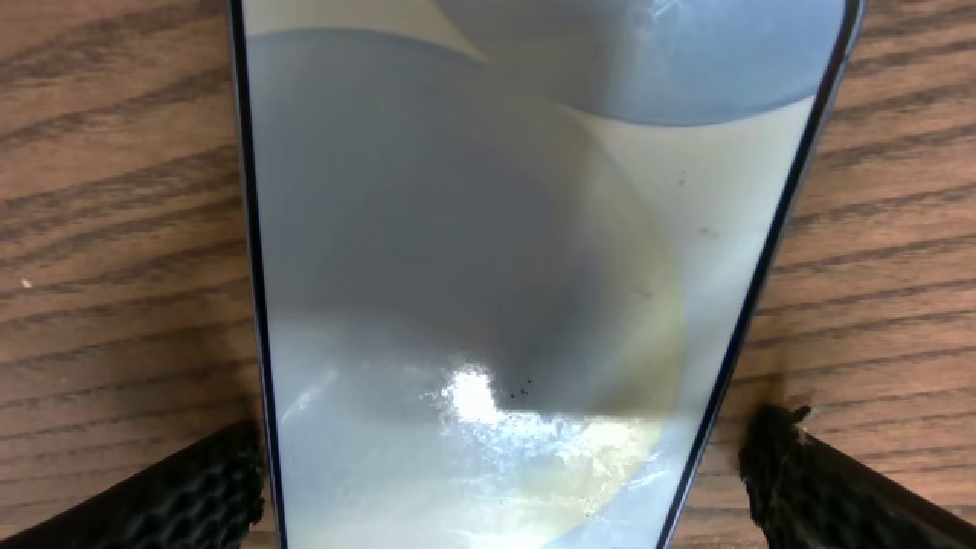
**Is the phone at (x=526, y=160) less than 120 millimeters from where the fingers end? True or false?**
true

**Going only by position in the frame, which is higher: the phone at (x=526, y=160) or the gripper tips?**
the phone at (x=526, y=160)

